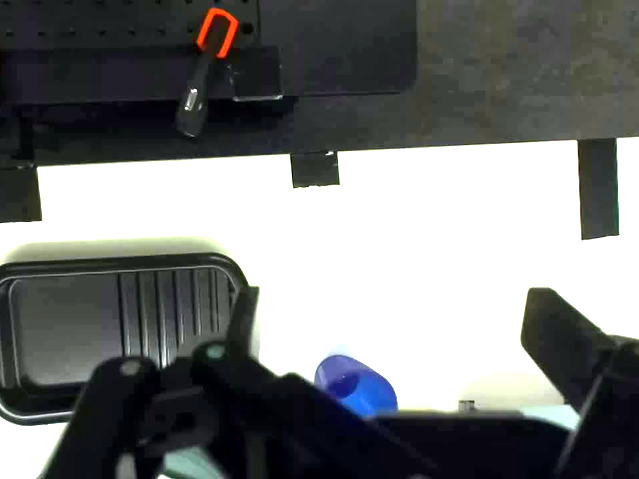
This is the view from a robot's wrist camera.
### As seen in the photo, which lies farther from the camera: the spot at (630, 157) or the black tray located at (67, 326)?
The spot at (630, 157)

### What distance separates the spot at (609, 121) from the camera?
1311 mm

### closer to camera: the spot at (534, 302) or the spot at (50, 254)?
The spot at (534, 302)

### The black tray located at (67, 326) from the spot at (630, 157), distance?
632 mm

